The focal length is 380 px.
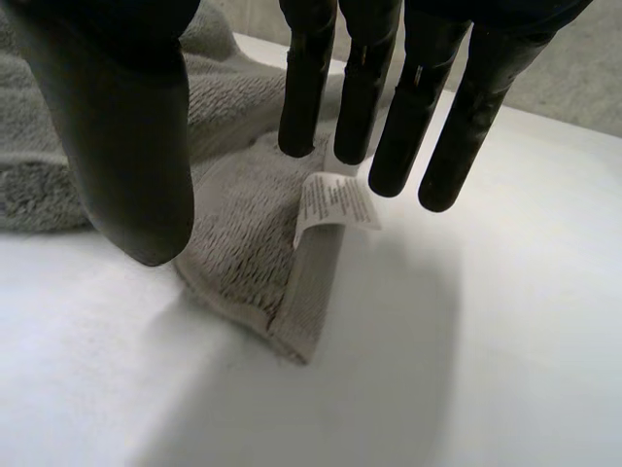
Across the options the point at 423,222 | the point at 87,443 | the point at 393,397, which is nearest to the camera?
the point at 87,443

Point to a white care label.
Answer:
[335,203]

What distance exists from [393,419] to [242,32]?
2.176 ft

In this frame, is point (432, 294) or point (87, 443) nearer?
point (87, 443)

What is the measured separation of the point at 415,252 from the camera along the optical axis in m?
0.272

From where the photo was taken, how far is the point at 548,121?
1.857 ft

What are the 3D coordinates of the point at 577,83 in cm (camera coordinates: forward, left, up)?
(54.7, -39.0, 21.2)

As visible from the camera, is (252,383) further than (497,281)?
No

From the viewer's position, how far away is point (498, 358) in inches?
8.51

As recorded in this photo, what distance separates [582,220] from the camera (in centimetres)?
35.0

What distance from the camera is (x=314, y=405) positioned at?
0.178m

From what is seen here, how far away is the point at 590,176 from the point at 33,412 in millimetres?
531

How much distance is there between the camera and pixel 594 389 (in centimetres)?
21.2

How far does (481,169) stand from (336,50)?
354mm

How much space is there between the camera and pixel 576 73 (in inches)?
21.36

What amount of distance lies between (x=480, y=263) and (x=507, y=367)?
0.273 feet

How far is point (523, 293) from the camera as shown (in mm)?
260

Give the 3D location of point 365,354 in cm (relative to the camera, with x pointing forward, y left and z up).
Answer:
(20.3, -3.1, -6.6)
